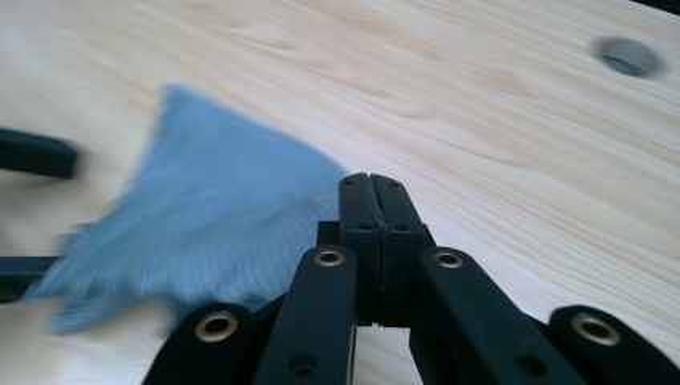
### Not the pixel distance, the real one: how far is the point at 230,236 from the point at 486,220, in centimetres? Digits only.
13.4

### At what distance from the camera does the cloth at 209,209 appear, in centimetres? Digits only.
18.3

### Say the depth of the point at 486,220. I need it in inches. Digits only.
7.3

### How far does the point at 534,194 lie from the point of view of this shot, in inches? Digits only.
7.7

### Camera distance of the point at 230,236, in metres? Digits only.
0.172

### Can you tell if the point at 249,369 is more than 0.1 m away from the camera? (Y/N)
N.

